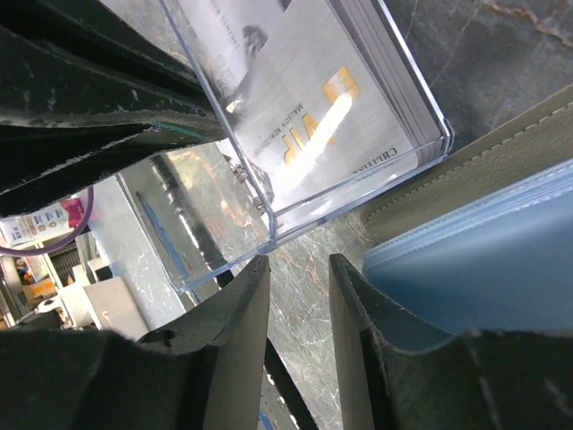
What distance separates pixel 319,233 from the camera?
1) 28.9 cm
2) 49.3 cm
3) 84.1 cm
4) 17.0 cm

4

i need the depth for pixel 520,157
1) 6.3 cm
2) 9.1 cm

2

Find the distance between pixel 547,83 and the camera.
1) 4.3 cm
2) 8.1 cm

2

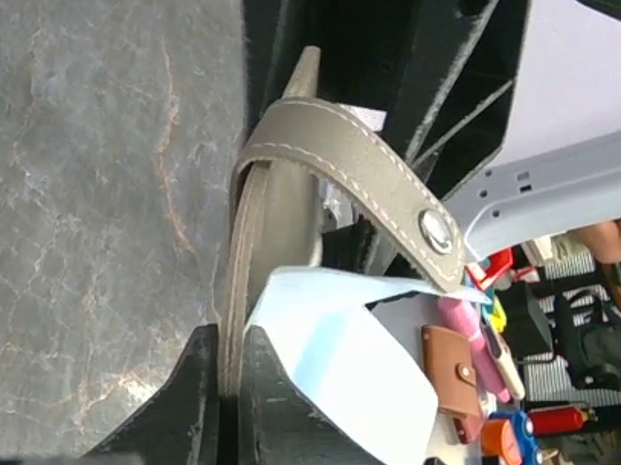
What distance separates pixel 40,317 from the camera?
1) 16.3 cm
2) 3.6 cm
3) 7.6 cm
4) 35.0 cm

4

i need the depth for pixel 70,352
1) 36.1 cm
2) 66.8 cm

1

Find the distance between pixel 238,52 and the camera.
1) 173.7 cm
2) 105.1 cm
3) 63.6 cm
4) 287.0 cm

3

